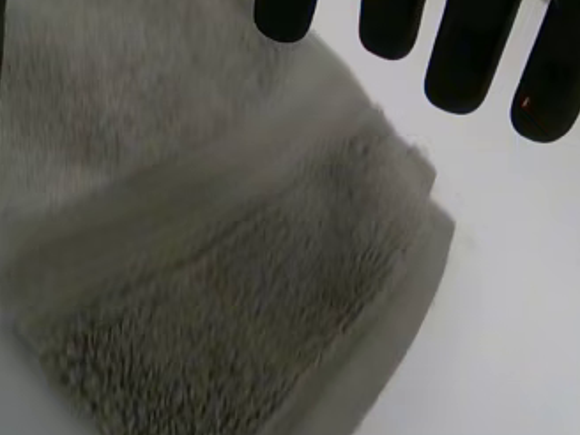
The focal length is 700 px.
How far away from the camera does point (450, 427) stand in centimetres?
24.6

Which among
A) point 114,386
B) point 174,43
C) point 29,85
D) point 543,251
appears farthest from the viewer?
point 543,251

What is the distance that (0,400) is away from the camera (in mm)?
174

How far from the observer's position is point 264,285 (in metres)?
0.239

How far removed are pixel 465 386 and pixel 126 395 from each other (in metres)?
0.132

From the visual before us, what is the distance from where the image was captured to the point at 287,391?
8.63 inches

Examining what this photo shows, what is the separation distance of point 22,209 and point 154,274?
44 millimetres

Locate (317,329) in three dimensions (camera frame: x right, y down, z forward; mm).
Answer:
(9, 38, 240)

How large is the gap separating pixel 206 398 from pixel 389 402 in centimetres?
6.9

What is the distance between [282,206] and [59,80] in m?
0.092

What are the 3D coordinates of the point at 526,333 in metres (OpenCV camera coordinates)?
(0.102, 0.050, 0.301)

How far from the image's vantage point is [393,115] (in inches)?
13.82

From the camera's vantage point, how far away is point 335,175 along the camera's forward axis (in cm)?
29.3

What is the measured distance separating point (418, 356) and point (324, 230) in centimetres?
5.9

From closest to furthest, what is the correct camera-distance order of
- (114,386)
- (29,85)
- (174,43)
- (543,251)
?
1. (114,386)
2. (29,85)
3. (174,43)
4. (543,251)

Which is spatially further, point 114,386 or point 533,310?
point 533,310

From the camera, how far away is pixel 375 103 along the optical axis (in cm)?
34.7

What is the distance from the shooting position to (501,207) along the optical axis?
351 millimetres

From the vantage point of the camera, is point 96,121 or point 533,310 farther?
point 533,310

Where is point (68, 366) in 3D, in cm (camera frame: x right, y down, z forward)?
(-6.0, 4.0, 18.8)

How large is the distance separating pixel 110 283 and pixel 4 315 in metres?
0.033

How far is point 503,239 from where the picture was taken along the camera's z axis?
33.5 cm

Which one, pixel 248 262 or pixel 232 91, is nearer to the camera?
pixel 248 262
